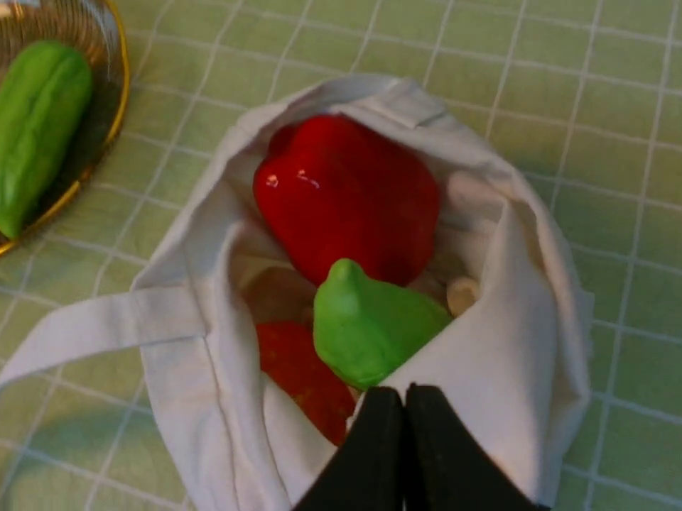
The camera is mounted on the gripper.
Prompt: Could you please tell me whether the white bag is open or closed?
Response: The white bag is open.

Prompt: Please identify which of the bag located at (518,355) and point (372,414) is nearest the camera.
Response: point (372,414)

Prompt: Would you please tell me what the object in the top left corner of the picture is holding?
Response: It is holding a green item that looks like a cucumber.

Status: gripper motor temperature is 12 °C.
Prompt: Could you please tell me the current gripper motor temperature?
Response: The gripper motor temperature is 12 °C.

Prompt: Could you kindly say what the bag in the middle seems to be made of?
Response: It seems to be made of white fabric.

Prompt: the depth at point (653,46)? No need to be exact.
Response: approx. 410 mm

